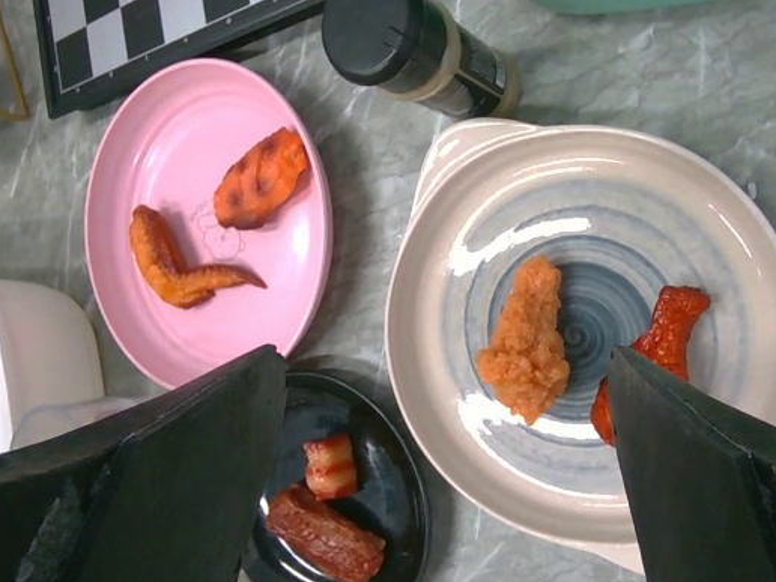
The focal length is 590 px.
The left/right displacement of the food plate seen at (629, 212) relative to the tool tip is 8 cm to the right.
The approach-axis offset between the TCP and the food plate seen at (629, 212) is 11 cm.
